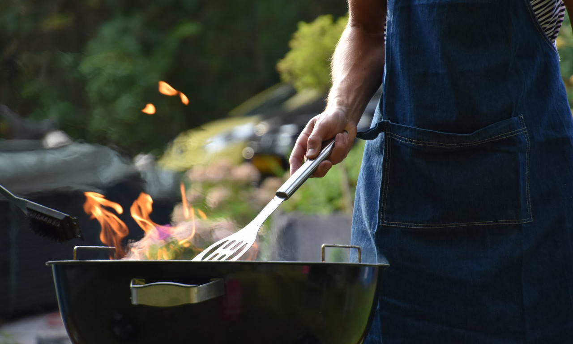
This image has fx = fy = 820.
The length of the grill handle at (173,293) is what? It's about 0.12 m long.
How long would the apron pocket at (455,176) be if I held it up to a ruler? close to 0.24 m
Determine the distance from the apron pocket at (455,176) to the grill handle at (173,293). Close to 0.53 m.
